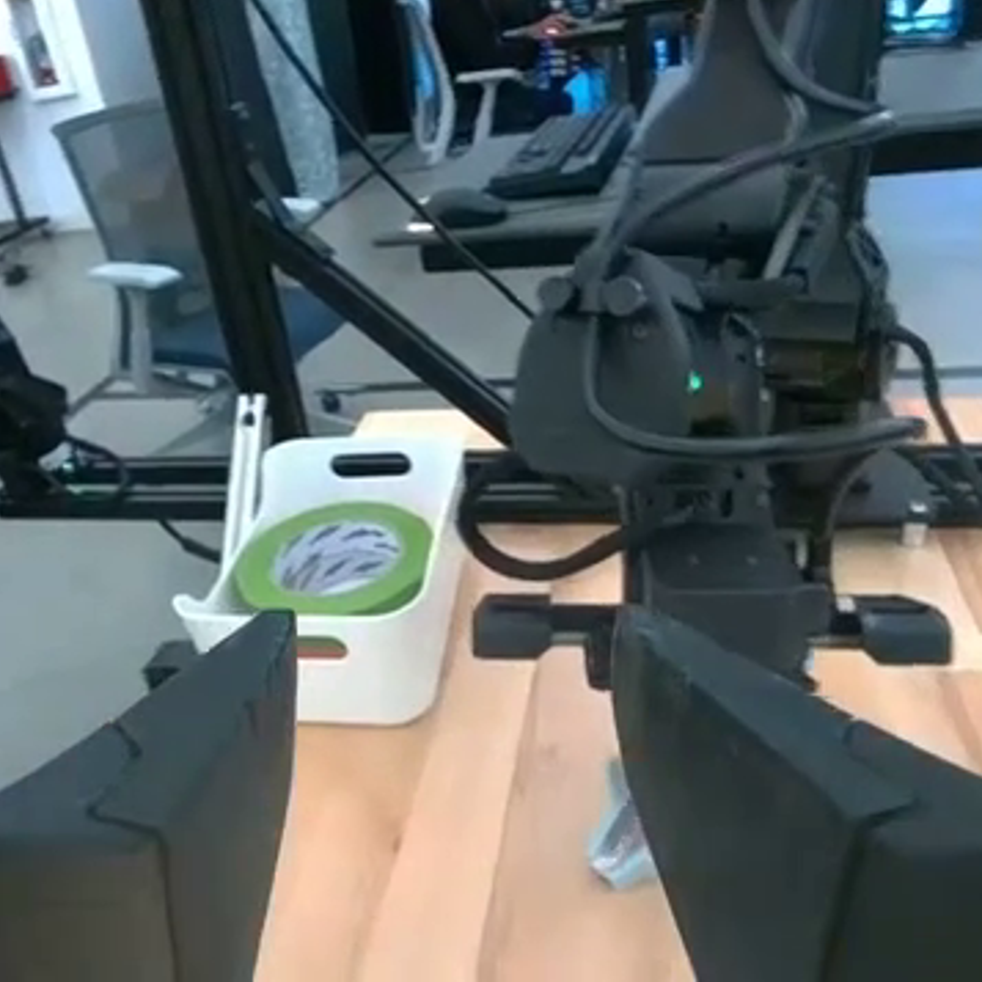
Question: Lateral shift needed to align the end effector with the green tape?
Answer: 3.8 cm left

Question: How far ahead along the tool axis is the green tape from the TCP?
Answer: 40.5 cm

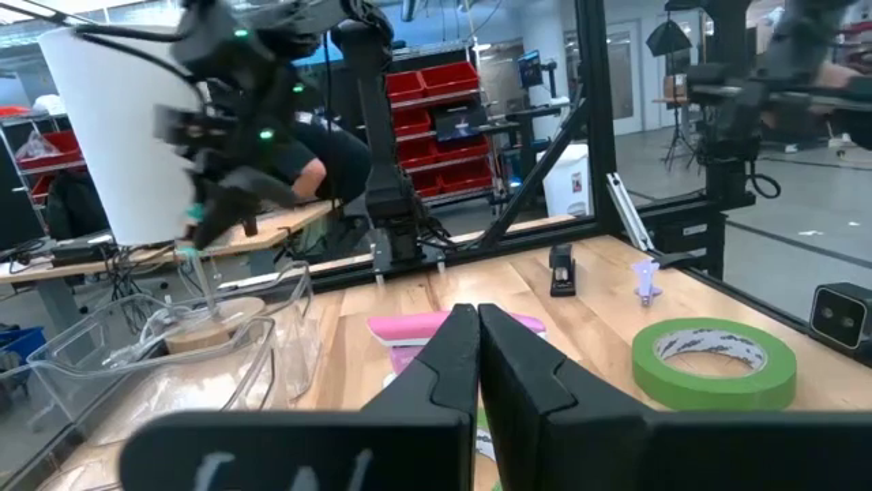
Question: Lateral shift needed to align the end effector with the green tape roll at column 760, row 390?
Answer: 22.7 cm right

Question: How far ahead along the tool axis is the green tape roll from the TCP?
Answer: 17.3 cm

